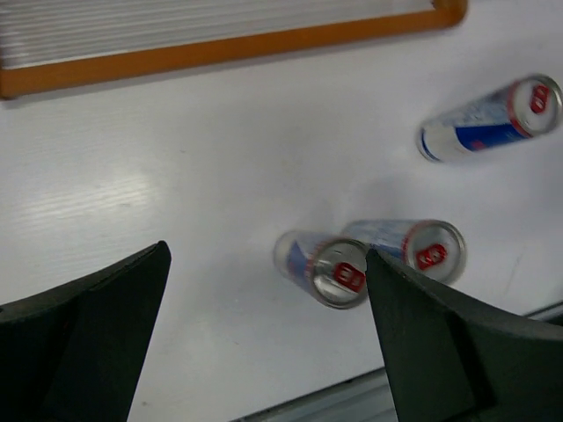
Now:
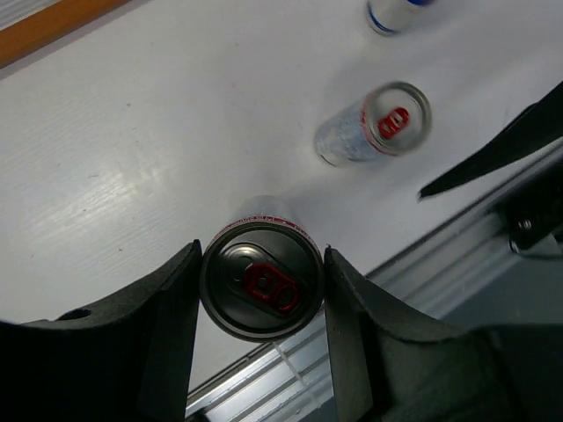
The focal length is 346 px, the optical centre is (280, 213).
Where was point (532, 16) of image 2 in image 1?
[555, 181]
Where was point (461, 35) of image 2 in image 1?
[493, 178]
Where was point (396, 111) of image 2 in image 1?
[435, 247]
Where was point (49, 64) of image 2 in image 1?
[121, 91]
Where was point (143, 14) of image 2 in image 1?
[222, 75]
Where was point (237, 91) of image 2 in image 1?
[283, 168]
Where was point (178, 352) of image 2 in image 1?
on the gripper
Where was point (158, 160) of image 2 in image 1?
[189, 208]
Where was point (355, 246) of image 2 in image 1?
[348, 346]
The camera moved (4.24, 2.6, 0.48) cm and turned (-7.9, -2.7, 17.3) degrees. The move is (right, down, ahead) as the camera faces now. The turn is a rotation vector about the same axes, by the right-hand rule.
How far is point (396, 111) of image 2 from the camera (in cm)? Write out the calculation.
Match in image 1: (435, 247)
Lens distortion: small
Corrected for the turn = (435, 247) rotated by (7.9, 2.7, -17.3) degrees = (452, 149)
Disparity in x = 452 - 396 = 56 px
Pixels from centre = 452 - 280 = 172 px
Depth = (focal length · move right - pixels from centre · move ahead) / disparity = (346 · 4.24 - 172 · 0.48) / 56 = (1467.04 - 82.56) / 56 = 1384.48 / 56 = 24.7 cm
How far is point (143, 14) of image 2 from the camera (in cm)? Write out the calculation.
Match in image 1: (222, 75)
Lens distortion: small
Corrected for the turn = (222, 75) rotated by (7.9, 2.7, -17.3) degrees = (188, 42)
Disparity in x = 188 - 143 = 45 px
Pixels from centre = 188 - 280 = -92 px
Depth = (focal length · move right - pixels from centre · move ahead) / disparity = (346 · 4.24 - (-92) · 0.48) / 45 = (1467.04 - (-44.16)) / 45 = 1511.2 / 45 = 33.6 cm
